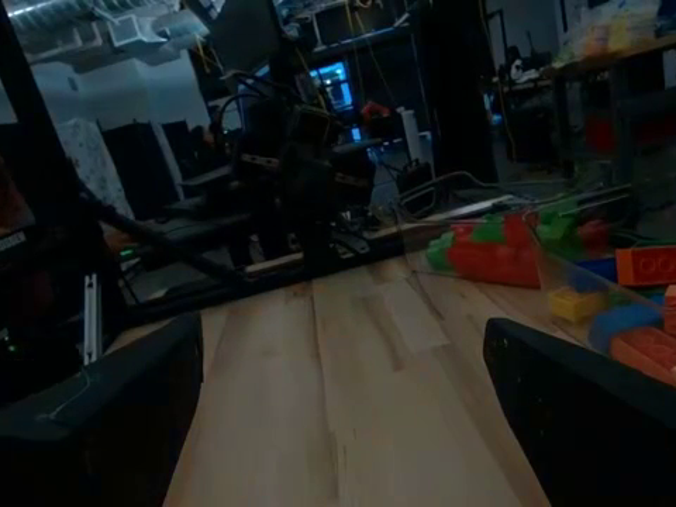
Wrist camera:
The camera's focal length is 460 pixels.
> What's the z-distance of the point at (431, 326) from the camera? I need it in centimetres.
49.9 cm.
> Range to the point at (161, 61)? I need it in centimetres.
391.3 cm.
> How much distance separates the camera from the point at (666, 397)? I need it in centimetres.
7.0 cm.
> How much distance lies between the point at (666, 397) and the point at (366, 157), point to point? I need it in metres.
0.572 m.
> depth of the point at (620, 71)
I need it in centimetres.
235.3 cm.
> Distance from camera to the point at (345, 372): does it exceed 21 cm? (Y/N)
Y.
